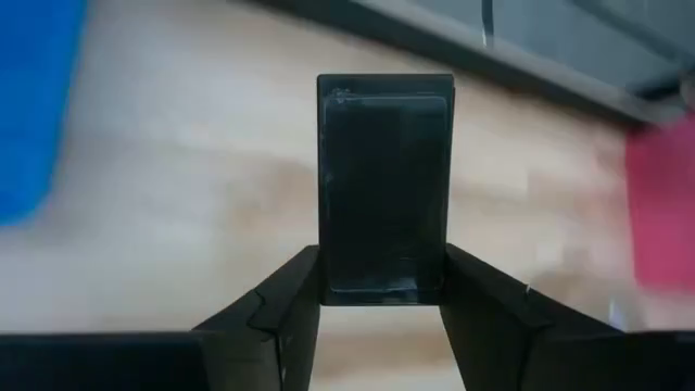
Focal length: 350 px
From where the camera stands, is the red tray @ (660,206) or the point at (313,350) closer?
That would be the point at (313,350).
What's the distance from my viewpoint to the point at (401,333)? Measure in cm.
Roughly 23.7cm from the viewpoint.
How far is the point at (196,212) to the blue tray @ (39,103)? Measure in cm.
About 8.6cm.
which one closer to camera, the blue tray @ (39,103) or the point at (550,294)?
Going with the blue tray @ (39,103).
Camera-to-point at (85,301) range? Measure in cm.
The point at (85,301) sits about 16.4cm away.
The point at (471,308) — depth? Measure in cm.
Somewhere near 8.0cm.
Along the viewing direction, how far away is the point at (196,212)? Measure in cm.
Looks like 19.2cm.
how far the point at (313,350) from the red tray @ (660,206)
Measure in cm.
They're about 44.6cm apart.
